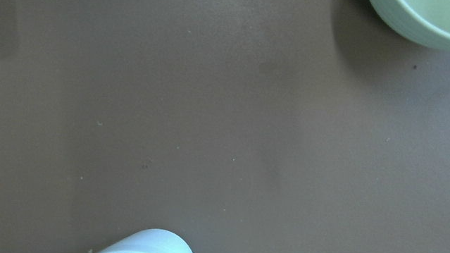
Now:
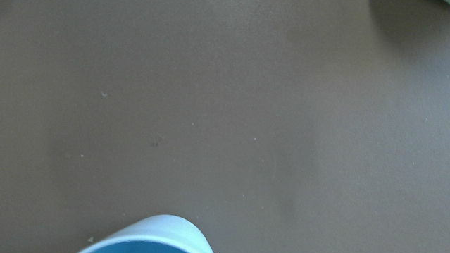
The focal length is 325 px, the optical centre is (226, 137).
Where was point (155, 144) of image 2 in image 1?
[145, 166]
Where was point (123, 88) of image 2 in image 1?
[116, 118]
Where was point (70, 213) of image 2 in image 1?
[72, 228]
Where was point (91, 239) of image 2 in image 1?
[90, 251]
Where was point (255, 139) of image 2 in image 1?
[233, 159]
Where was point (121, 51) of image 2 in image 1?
[114, 85]
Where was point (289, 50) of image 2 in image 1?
[262, 80]
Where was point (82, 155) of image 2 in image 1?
[81, 177]
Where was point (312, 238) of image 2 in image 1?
[286, 247]
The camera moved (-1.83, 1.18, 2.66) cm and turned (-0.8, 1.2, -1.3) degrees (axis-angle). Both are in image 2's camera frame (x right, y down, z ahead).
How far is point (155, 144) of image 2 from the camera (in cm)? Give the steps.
In image 1: (145, 166)
Lens distortion: small
Corrected for the turn = (145, 166) rotated by (0.8, -1.2, 1.3) degrees = (137, 160)
Shift in x = 137 − 155 = -18 px
Pixels from centre = 137 − 226 = -89 px
Depth = (focal length × move right − pixels from centre × move ahead) ÷ shift = (325 × (-1.83) − (-89) × 2.66) ÷ (-18) = (-594.75 − (-236.74)) ÷ (-18) = -358.01 ÷ (-18) = 19.9 cm
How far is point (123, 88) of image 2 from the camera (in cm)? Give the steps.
In image 1: (116, 118)
Lens distortion: small
Corrected for the turn = (116, 118) rotated by (0.8, -1.2, 1.3) degrees = (109, 111)
Shift in y = 111 − 88 = 23 px
Pixels from centre = 111 − 137 = -26 px
Depth = (focal length × move down − pixels from centre × move ahead) ÷ shift = (325 × 1.18 − (-26) × 2.66) ÷ 23 = (383.5 − (-69.16)) ÷ 23 = 452.66 ÷ 23 = 19.7 cm
